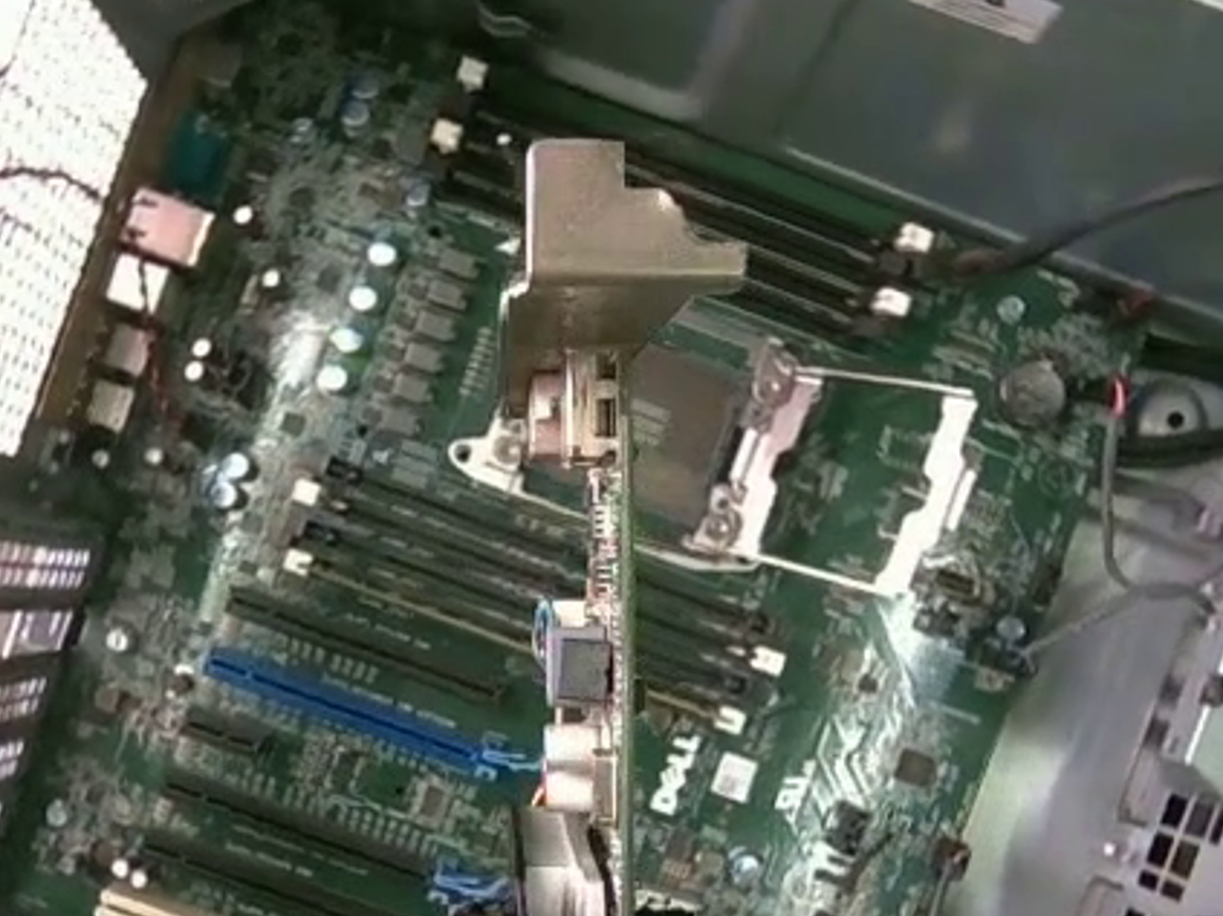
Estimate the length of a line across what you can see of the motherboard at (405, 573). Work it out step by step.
Real size ≈ 30.2 cm
Edges: (50, 462), (988, 757)
Apparent size = √((988 − 50)² + (757 − 462)²) = 983 px
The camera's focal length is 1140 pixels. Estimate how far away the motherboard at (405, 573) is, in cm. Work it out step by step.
Distance from the camera = focal length × real size / apparent size = 1140 × 30.2 / 983 = 35.0 cm
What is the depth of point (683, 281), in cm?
12.2
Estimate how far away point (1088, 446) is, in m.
0.357
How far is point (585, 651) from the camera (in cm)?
15.2
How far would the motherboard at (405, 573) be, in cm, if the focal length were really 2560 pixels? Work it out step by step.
Distance from the camera = focal length × real size / apparent size = 2560 × 30.2 / 983 = 78.6 cm
